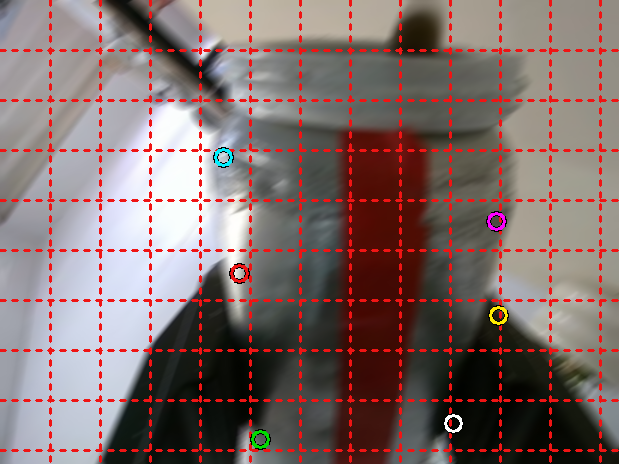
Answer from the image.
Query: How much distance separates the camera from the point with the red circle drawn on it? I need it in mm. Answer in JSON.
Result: {"value_mm": 60}
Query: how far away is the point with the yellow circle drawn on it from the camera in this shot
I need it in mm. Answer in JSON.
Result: {"value_mm": 68}
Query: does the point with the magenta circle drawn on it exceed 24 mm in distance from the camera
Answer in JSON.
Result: {"value": true}
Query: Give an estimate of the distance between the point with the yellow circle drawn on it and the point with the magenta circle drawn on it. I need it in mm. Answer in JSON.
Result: {"value_mm": 20}
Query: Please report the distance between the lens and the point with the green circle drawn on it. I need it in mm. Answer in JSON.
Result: {"value_mm": 72}
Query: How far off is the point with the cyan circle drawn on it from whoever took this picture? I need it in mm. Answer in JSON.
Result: {"value_mm": 60}
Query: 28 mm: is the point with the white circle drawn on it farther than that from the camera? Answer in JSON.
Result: {"value": true}
